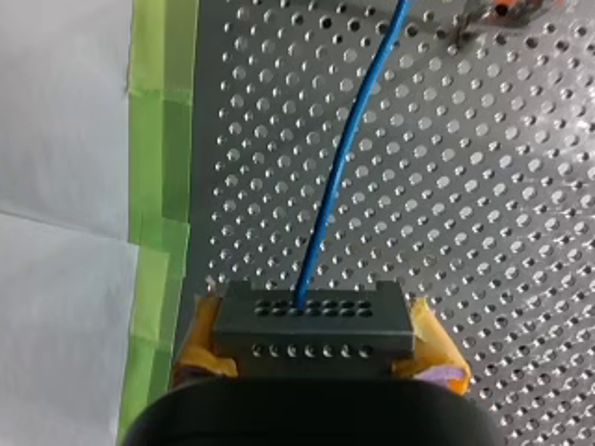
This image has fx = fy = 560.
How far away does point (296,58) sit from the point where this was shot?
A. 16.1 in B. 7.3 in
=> A
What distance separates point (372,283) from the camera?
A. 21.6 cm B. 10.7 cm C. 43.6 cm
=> C
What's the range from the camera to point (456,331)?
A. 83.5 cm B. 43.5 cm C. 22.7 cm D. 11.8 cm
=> B
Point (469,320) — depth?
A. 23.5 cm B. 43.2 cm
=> B
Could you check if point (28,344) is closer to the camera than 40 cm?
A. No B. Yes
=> A
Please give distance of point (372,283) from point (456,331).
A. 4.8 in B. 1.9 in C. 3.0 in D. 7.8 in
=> C
